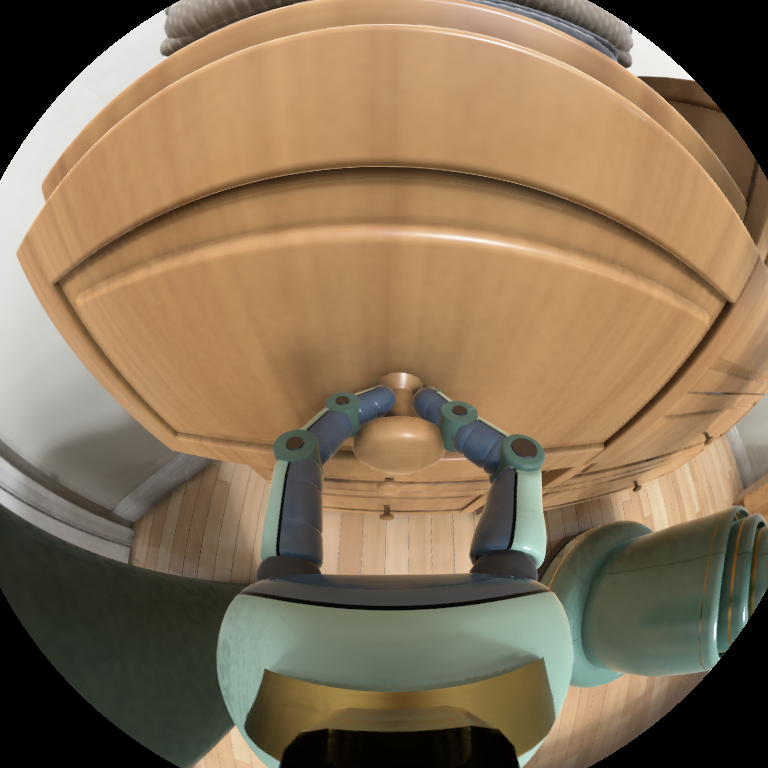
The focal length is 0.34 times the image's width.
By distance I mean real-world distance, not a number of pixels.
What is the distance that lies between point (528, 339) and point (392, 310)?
1.80 inches

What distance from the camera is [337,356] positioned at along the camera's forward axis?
8.6cm

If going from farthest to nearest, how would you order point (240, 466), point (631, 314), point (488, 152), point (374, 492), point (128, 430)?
1. point (240, 466)
2. point (128, 430)
3. point (374, 492)
4. point (631, 314)
5. point (488, 152)

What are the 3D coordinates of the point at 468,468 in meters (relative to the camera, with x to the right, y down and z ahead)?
(0.057, 0.057, 0.165)

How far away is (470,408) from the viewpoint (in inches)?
2.99

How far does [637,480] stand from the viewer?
44.9cm

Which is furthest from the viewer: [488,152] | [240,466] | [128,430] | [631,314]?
[240,466]

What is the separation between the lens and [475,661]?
15 mm

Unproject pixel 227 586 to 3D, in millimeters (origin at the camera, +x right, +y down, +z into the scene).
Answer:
(-310, 401, 343)

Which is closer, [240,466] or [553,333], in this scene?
[553,333]

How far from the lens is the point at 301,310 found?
0.072m

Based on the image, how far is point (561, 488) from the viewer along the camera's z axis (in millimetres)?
356

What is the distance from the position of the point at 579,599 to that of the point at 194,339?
70.8cm

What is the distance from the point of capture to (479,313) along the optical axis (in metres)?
0.070

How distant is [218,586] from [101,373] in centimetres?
45.4

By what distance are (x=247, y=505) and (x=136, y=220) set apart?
76.1 cm

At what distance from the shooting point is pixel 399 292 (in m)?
0.067

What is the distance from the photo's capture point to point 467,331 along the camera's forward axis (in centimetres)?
7.6

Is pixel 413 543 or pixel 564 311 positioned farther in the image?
pixel 413 543

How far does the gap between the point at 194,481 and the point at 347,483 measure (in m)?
0.635

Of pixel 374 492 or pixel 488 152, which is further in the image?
pixel 374 492

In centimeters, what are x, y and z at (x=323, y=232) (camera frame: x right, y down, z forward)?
(-1.5, -3.6, 5.4)

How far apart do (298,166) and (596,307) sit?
92mm
